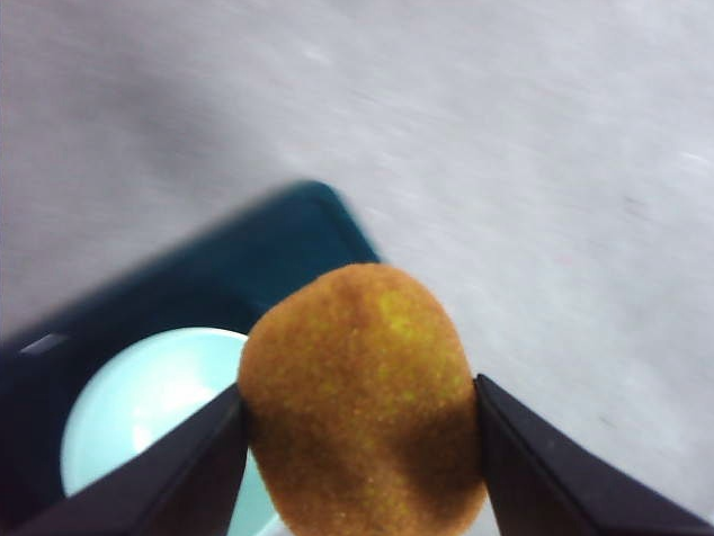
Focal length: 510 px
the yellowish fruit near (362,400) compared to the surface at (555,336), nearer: the yellowish fruit near (362,400)
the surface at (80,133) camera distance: 13.6 inches
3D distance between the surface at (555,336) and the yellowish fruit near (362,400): 14.0 inches
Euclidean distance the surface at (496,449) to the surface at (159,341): 8.7 inches
